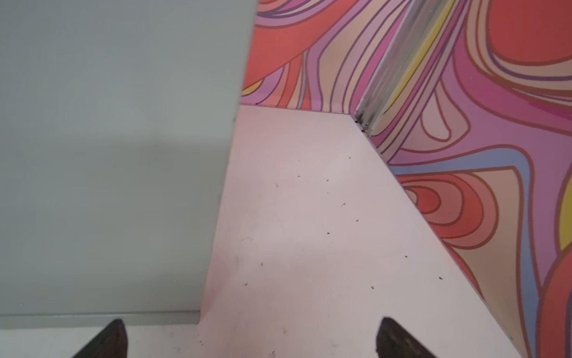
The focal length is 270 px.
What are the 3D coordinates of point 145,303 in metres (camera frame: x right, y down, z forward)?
(-0.098, 0.081, 0.171)

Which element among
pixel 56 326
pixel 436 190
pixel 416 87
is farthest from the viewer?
pixel 416 87

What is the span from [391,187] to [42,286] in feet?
1.366

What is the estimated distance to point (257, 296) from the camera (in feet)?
0.797

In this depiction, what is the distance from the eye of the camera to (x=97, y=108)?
0.245ft

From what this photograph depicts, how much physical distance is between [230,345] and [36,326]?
14.1 cm

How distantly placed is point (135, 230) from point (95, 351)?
0.056 m

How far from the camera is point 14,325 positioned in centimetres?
15.5

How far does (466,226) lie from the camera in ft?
1.373

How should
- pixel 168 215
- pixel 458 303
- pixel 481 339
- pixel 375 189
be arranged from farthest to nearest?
pixel 375 189, pixel 458 303, pixel 481 339, pixel 168 215

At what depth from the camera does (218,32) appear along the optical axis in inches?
2.79

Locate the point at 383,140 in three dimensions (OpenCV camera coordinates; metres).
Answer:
(0.191, -0.072, 0.572)

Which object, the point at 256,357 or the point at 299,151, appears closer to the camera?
the point at 256,357

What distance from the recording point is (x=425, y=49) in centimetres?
49.0

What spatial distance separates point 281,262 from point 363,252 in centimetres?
10.3

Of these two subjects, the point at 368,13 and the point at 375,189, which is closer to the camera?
the point at 375,189

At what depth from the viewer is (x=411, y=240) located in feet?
1.177

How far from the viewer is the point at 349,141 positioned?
48.1 cm

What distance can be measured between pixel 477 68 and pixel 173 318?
0.477 metres

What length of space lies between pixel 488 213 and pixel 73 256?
0.458m

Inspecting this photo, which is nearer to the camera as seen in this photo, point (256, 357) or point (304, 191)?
point (256, 357)

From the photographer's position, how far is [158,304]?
0.175 meters

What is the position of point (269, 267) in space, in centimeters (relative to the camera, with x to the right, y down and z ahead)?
(-1.9, 8.4, 26.6)
